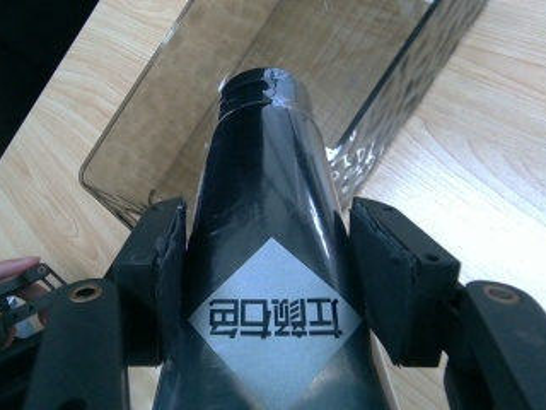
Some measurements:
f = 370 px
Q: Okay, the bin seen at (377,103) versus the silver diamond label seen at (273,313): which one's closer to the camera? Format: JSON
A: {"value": "silver diamond label"}
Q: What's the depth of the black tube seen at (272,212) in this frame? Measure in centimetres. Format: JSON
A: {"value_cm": 9.2}
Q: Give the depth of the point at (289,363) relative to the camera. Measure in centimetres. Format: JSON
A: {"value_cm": 7.4}
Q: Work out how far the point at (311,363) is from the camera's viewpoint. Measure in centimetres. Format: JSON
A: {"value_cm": 7.5}
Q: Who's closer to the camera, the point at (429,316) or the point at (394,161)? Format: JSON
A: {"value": "point at (429,316)"}
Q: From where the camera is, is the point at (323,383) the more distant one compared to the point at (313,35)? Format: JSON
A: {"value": false}
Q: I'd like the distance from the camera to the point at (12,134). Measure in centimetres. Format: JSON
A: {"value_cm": 105.8}
